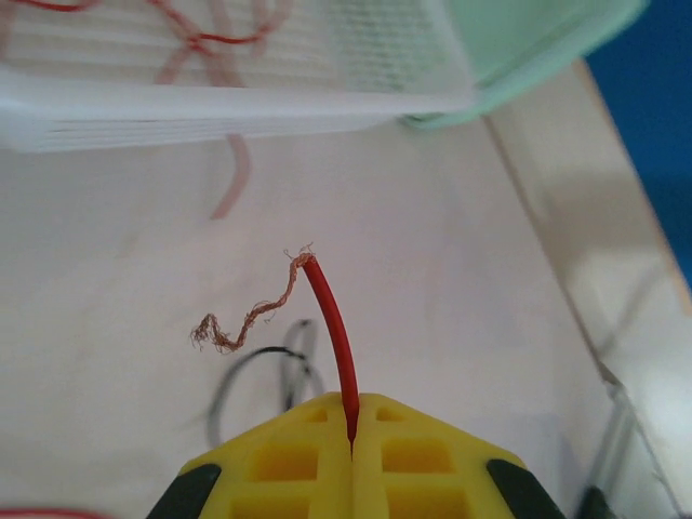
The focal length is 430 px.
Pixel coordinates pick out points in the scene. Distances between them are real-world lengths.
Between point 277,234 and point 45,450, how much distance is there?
17.5 centimetres

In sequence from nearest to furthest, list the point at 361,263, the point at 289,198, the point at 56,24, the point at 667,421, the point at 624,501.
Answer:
the point at 56,24
the point at 289,198
the point at 361,263
the point at 624,501
the point at 667,421

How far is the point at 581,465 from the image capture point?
484 mm

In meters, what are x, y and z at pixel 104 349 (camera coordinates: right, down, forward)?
(-0.120, 0.045, 0.209)

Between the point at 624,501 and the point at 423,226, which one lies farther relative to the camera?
the point at 624,501

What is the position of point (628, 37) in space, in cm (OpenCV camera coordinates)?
(34.6, -27.2, 51.6)

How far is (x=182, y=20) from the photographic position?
29.4 cm

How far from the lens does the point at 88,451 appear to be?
0.193m

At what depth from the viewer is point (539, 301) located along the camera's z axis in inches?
21.15

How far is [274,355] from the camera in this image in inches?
10.61

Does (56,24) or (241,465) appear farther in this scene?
(56,24)

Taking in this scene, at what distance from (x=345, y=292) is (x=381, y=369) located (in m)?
0.065

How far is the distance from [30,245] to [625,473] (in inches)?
26.94

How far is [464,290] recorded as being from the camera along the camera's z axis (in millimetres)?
433

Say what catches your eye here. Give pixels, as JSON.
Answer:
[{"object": "red cable", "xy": [330, 318]}]

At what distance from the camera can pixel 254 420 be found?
0.816ft

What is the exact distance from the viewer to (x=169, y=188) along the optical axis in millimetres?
257

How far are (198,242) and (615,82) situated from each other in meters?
0.558
